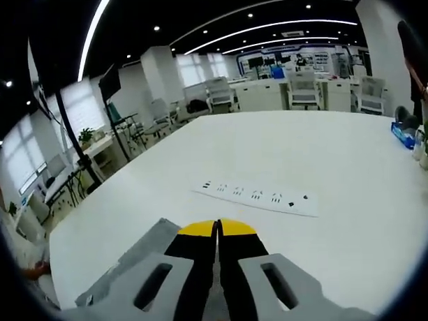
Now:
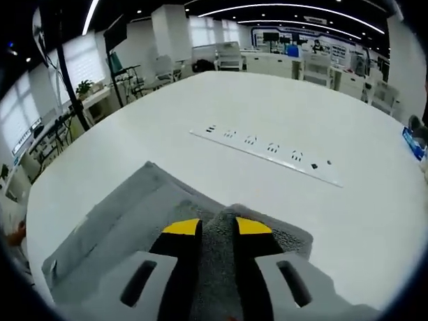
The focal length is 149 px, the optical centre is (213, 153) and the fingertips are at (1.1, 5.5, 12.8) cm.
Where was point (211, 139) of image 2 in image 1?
[208, 194]
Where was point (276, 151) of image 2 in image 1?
[258, 198]
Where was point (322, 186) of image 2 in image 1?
[300, 220]
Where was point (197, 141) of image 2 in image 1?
[197, 197]
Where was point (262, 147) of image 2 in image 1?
[248, 196]
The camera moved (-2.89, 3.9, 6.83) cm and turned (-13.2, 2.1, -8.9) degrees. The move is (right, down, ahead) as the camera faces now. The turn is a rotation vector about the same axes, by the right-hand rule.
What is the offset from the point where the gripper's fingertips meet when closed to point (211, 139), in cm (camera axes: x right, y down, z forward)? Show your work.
Same point in image 1: (208, 194)
Lens distortion: too large to triangulate
Estimated depth ≈ 27.1 cm
Right of the camera ≈ -0.2 cm
Down from the camera ≈ -2.6 cm
From the fingertips = (right, down, depth) - fingertips = (-0.2, -2.6, 27.1) - (1.1, 5.5, 12.8) = (-1.3, -8.1, 14.3) cm
Is that point where the fingertips would close? no
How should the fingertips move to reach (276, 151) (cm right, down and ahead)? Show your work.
Same point in image 1: (258, 198)
Lens distortion: small
Without the rotation = (258, 198) rotated by (13.2, -2.1, 8.9) degrees = (246, 168)
Shift in x = 246 - 276 = -30 px
Pixels from centre = 246 - 213 = 33 px
Depth = (focal length * move right - pixels from centre * move ahead) / shift = (149 * (-2.89) - 33 * 6.83) / (-30) = (-430.61 - 225.39) / (-30) = -656 / (-30) = 21.9 cm
Right of the camera ≈ 9.9 cm
Down from the camera ≈ -0.3 cm
From the fingertips = (right, down, depth) - fingertips = (9.9, -0.3, 21.9) - (1.1, 5.5, 12.8) = (8.8, -5.8, 9.1) cm
Is that point where the fingertips would close? no
